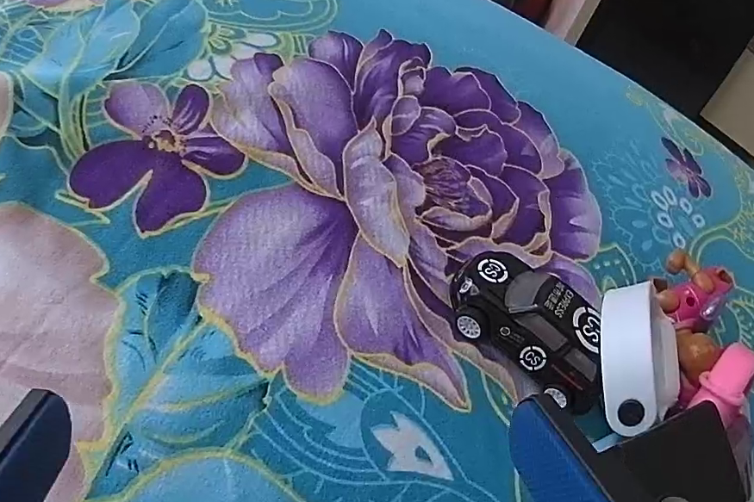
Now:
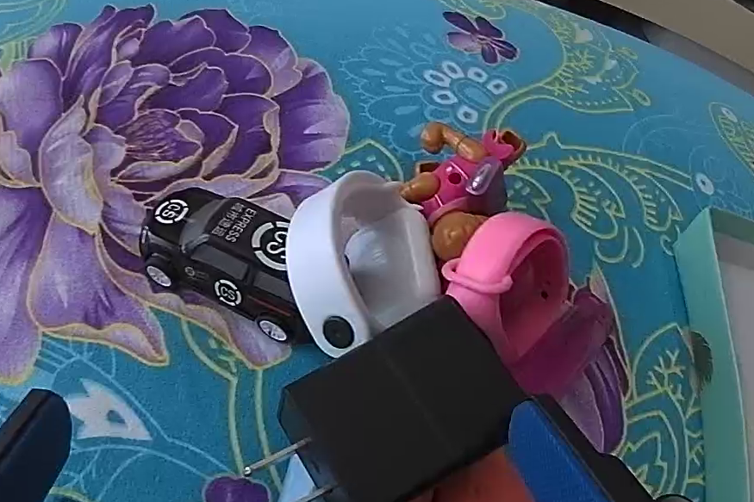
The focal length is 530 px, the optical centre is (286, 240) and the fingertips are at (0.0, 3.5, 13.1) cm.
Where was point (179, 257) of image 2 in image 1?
[501, 316]
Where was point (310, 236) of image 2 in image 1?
[623, 329]
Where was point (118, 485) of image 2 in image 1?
out of view
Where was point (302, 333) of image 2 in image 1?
[584, 406]
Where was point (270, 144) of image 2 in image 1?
[544, 224]
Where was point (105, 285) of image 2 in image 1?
[414, 322]
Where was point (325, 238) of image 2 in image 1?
[644, 334]
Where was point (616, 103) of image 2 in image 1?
out of view
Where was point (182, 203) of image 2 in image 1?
[500, 265]
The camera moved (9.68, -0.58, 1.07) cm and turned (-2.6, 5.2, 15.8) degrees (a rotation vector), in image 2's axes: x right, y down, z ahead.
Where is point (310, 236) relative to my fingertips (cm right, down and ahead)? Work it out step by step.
In image 1: (623, 329)
Lens distortion: too large to triangulate
Depth by eye ≈ 14.7 cm
Right of the camera = (x - centre x) * depth / focal length = (310 - 286) * 14.7 / 530 = 0.7 cm
Down from the camera = (y - centre y) * depth / focal length = (236 - 240) * 14.7 / 530 = -0.1 cm
Offset = (right, down, depth) - fingertips = (0.7, -0.1, 14.7) - (0.0, 3.5, 13.1) = (0.7, -3.6, 1.6) cm
If I closed now, would that point be between the fingertips? no
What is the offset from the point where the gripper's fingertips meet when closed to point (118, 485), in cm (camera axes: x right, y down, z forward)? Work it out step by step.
In image 1: out of view, so can't triangulate
Depth by eye ≈ 13.7 cm
Right of the camera ≈ -4.9 cm
Down from the camera ≈ 7.1 cm
Offset = (right, down, depth) - fingertips = (-4.9, 7.1, 13.7) - (0.0, 3.5, 13.1) = (-4.9, 3.6, 0.6) cm
If I closed now, would that point be between the fingertips? no
